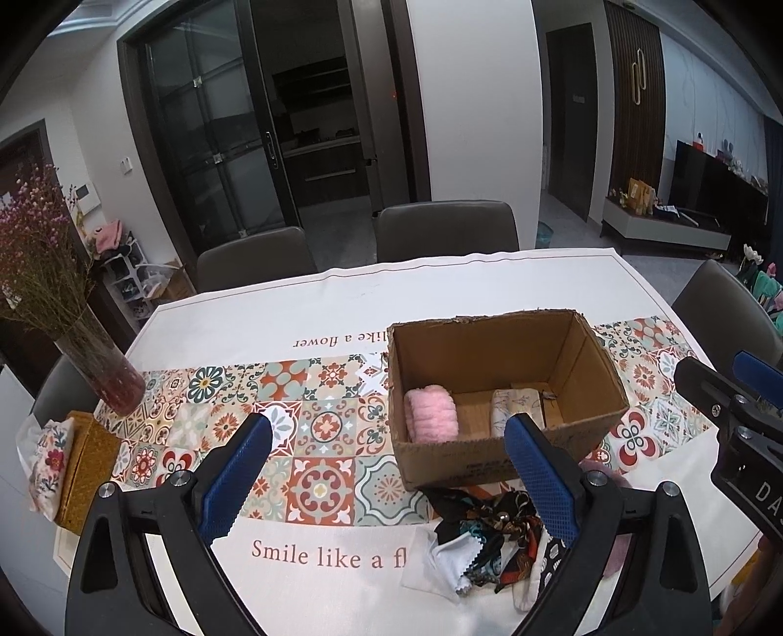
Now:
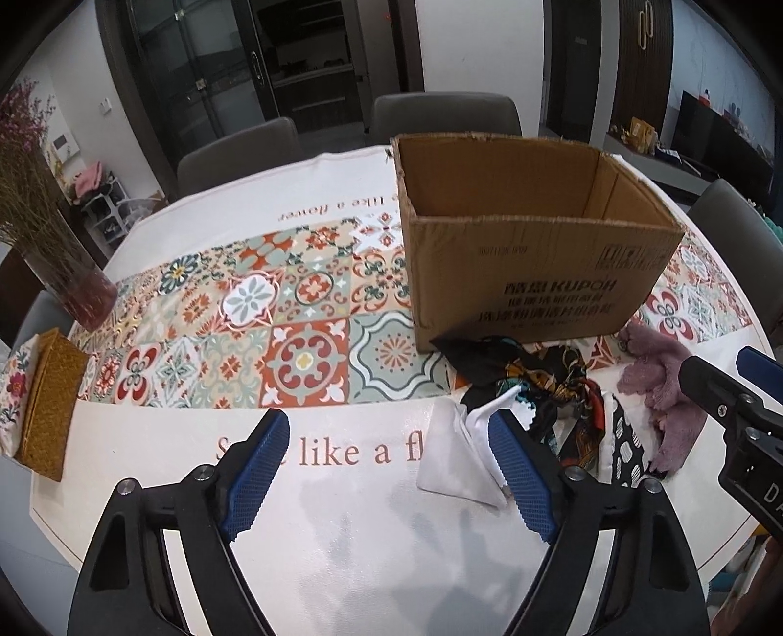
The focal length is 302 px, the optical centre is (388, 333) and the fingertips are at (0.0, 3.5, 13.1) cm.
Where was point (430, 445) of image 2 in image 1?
[411, 557]
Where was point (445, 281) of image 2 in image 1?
[420, 467]
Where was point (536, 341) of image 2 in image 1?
[500, 480]
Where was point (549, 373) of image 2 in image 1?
[498, 517]
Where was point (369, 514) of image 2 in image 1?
[365, 600]
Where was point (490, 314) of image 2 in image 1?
[457, 476]
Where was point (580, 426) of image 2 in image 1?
[520, 552]
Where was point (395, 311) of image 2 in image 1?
[390, 454]
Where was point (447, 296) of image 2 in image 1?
[423, 472]
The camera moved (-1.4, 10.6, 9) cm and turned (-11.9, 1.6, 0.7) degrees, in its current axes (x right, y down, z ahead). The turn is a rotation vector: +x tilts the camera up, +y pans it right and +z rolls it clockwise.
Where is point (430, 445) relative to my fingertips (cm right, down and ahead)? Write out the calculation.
In image 1: (411, 557)
Lens distortion: too large to triangulate
Depth ≈ 23.8 cm
Right of the camera ≈ 3.6 cm
Down from the camera ≈ 9.3 cm
Offset = (right, down, depth) − fingertips = (3.6, 9.3, 23.8) − (0.0, 3.5, 13.1) = (3.6, 5.8, 10.7) cm
Between the fingers? no
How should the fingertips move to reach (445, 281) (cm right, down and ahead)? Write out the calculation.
In image 1: (420, 467)
Lens distortion: too large to triangulate
Depth ≈ 20.0 cm
Right of the camera = (x − centre x) × depth / focal length = (445 − 388) × 20.0 / 302 = 3.8 cm
Down from the camera = (y − centre y) × depth / focal length = (281 − 333) × 20.0 / 302 = -3.4 cm
Offset = (right, down, depth) − fingertips = (3.8, -3.4, 20.0) − (0.0, 3.5, 13.1) = (3.8, -6.9, 6.9) cm
Between the fingers? no
